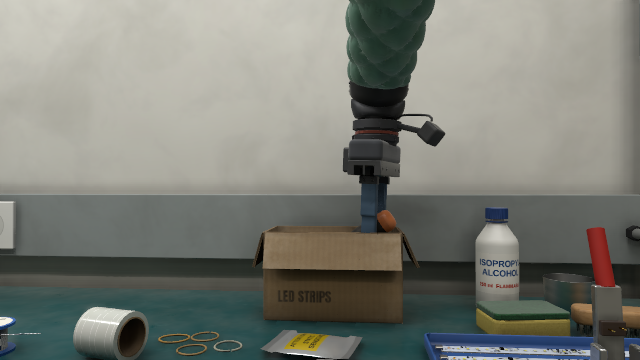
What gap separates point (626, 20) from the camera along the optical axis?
78.4 cm

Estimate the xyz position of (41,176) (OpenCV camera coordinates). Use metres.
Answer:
(-0.523, -0.007, 0.873)

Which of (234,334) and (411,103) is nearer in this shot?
(234,334)

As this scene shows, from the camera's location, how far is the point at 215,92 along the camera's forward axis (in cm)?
84.5

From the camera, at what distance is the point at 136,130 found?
85.7 cm

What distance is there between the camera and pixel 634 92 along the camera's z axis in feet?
2.56

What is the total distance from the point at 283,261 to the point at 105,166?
1.467 feet

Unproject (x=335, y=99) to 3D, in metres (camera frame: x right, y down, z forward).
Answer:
(0.028, -0.143, 0.826)

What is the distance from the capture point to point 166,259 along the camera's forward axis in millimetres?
850

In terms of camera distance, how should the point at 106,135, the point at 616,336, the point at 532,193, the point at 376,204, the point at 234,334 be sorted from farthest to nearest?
1. the point at 106,135
2. the point at 532,193
3. the point at 376,204
4. the point at 234,334
5. the point at 616,336

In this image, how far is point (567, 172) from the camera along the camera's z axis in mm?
790

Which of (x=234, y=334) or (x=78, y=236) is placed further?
(x=78, y=236)

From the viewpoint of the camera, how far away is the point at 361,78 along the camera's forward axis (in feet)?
1.90

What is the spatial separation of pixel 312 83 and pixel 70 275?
572 millimetres

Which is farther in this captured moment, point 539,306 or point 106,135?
point 106,135

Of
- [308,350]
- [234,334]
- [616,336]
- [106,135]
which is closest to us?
[616,336]

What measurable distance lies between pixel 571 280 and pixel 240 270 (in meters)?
0.54

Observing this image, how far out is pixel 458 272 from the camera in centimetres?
80.4

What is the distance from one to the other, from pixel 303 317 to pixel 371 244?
13.7 cm

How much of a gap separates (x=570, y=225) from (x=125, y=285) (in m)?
0.78

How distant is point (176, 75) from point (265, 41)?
0.575 ft

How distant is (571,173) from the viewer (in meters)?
0.79

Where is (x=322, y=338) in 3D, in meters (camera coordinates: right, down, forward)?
(0.003, 0.180, 0.528)
